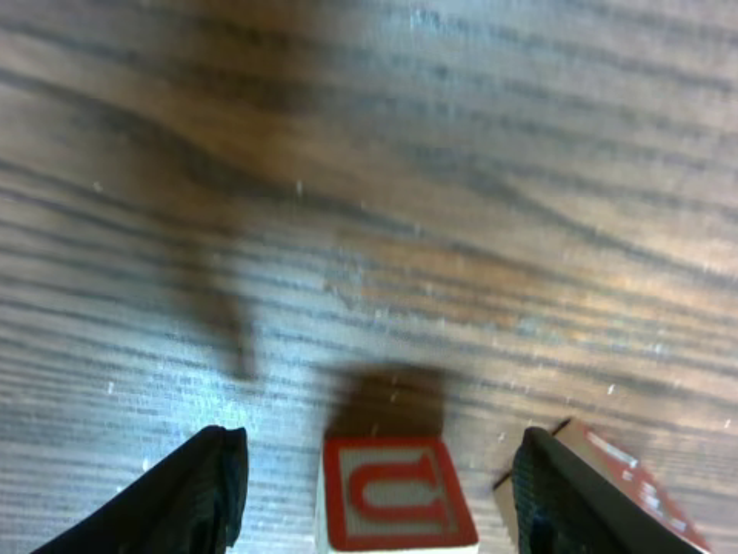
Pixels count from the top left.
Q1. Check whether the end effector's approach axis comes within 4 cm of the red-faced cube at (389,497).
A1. yes

